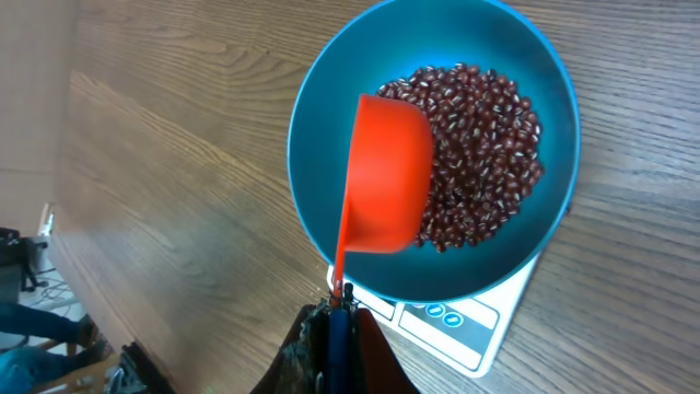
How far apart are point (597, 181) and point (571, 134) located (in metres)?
0.10

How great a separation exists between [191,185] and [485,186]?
39.0 centimetres

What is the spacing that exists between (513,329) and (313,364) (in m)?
0.24

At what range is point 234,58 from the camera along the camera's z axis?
1.379 ft

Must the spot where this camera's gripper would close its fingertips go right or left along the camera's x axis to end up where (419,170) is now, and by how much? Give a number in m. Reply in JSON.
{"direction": "right", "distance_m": 0.025}

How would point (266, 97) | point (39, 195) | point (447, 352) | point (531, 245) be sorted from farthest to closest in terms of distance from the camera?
1. point (39, 195)
2. point (266, 97)
3. point (447, 352)
4. point (531, 245)

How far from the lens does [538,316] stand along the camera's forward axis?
0.25 metres

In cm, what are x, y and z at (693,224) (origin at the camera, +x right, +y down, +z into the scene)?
(20.0, 1.7, 20.2)

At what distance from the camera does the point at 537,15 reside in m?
0.24

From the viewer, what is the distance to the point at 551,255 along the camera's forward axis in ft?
0.80

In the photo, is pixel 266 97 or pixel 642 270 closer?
pixel 642 270

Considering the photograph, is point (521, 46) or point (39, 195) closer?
point (521, 46)

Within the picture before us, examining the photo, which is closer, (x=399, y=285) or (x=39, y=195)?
(x=399, y=285)

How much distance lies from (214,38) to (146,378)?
491 mm

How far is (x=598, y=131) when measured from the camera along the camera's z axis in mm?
226

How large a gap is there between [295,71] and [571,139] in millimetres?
282

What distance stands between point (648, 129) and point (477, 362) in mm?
189

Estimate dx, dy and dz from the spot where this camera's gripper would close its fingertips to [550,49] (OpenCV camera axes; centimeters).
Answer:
(8.6, -9.6, 5.4)

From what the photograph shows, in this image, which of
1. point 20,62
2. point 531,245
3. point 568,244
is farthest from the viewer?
point 20,62

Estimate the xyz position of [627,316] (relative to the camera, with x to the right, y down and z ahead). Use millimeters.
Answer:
(176, 76, 220)

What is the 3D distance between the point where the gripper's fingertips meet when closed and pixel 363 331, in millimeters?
21

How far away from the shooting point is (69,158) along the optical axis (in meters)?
0.71

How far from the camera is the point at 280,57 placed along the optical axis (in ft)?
1.25

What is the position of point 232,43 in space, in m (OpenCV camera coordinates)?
(-0.137, -0.182, 0.422)

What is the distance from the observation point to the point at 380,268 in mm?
227

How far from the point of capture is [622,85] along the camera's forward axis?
0.717 feet

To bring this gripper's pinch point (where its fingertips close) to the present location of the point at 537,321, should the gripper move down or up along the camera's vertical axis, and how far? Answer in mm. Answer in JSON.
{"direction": "down", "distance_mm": 54}
